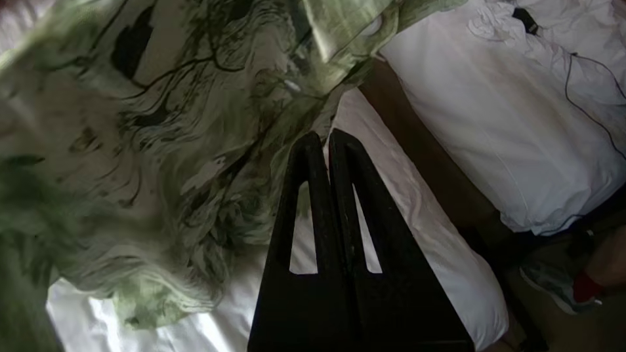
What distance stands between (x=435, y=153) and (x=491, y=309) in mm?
892

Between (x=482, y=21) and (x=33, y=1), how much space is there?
4.025 feet

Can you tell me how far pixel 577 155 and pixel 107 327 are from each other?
121.7 centimetres

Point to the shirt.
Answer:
[129,120]

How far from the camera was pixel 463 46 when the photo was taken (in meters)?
1.33

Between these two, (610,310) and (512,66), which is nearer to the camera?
(512,66)

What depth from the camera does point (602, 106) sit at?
1294 mm

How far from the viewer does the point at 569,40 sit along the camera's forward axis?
1372 mm

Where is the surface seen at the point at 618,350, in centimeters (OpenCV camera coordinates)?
(104.2, 59.7, 151.3)

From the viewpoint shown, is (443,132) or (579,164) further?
(443,132)

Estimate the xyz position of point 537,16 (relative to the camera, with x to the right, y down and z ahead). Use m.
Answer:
(0.725, -0.522, 1.392)

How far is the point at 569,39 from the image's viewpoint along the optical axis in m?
1.37

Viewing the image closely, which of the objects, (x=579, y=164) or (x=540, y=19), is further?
(x=540, y=19)

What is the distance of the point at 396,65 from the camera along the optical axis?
4.997 feet

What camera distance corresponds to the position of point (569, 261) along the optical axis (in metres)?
1.70

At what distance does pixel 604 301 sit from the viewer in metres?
1.56

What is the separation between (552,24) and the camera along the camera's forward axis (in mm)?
1391

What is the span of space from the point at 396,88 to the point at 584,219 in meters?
0.76
